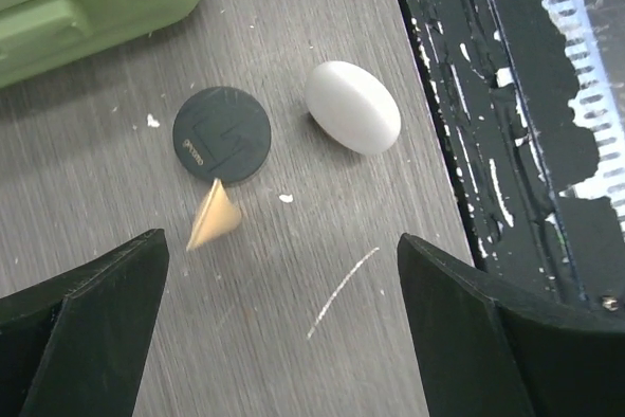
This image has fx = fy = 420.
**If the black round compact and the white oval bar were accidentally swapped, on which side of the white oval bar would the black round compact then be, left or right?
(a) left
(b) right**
b

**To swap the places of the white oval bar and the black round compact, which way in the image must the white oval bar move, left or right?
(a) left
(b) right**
a

